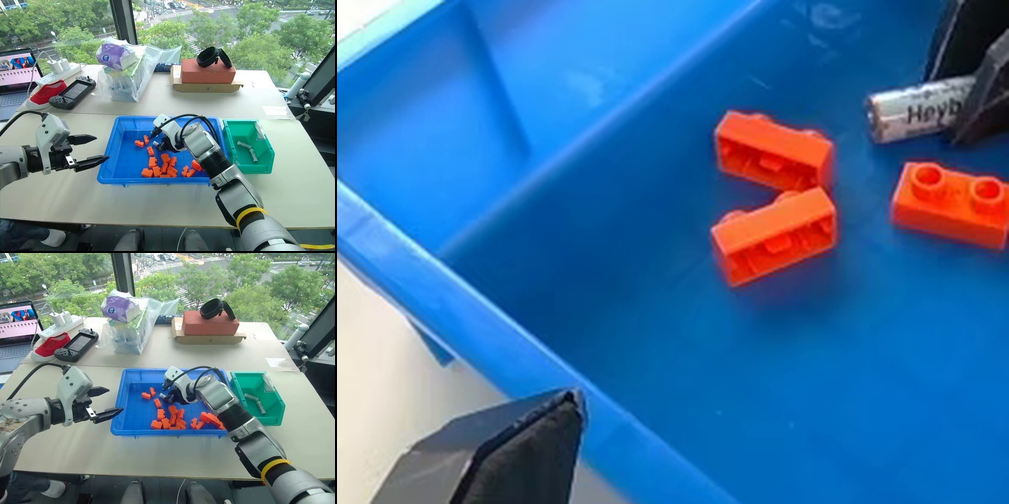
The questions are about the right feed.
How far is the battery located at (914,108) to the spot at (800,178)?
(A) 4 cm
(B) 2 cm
A
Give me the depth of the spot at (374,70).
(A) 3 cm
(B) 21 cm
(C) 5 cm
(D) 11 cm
B
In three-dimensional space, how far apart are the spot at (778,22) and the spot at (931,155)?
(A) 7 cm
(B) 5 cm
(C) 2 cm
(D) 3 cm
A
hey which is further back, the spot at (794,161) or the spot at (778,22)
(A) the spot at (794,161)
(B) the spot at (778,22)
B
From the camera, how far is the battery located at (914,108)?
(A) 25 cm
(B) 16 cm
A
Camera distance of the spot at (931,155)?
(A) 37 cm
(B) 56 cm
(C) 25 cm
C
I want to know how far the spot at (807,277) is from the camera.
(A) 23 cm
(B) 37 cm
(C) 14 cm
A
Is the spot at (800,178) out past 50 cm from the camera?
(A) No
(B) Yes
A
